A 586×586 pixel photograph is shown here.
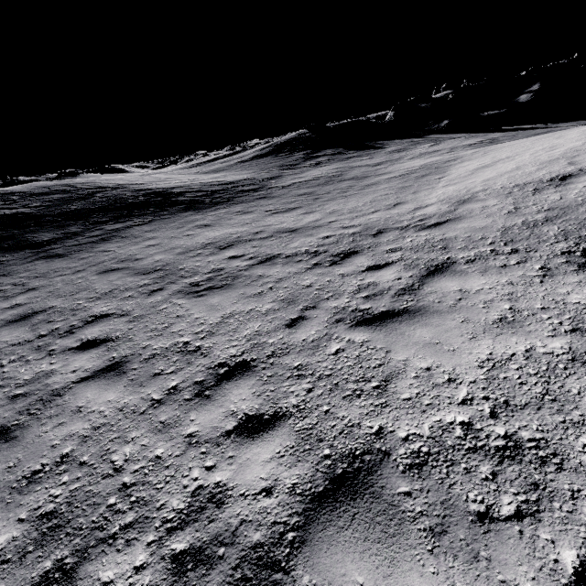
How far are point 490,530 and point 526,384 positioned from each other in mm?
1477

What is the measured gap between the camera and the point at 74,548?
2.51 meters

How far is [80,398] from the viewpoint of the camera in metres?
4.23

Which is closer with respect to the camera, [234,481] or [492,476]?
[492,476]

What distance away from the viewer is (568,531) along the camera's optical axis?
6.26 feet

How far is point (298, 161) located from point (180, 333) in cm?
2269

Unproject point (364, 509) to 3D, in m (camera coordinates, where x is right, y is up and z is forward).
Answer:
(0.56, -1.69, 2.29)

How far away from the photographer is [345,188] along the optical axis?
13898 mm

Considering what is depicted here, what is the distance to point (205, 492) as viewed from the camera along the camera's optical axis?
2.72 m

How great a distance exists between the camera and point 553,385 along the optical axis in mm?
2789

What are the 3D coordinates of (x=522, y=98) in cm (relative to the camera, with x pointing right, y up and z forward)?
(5010, 4250, 6400)

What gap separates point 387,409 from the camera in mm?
3016

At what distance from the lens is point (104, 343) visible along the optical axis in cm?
547

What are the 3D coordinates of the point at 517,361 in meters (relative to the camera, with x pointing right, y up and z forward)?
(2.41, -0.73, 3.14)

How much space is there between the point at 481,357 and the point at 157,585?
364 cm

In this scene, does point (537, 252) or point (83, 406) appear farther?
point (537, 252)

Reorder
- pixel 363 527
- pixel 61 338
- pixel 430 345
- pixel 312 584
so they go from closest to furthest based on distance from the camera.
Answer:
pixel 312 584, pixel 363 527, pixel 430 345, pixel 61 338

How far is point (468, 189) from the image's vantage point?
9.01 metres

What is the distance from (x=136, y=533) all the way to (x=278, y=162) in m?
26.6

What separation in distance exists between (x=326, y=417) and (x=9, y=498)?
3.40m

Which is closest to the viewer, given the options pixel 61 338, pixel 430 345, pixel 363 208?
pixel 430 345

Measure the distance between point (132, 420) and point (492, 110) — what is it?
89613 mm

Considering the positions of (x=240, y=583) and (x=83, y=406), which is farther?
(x=83, y=406)
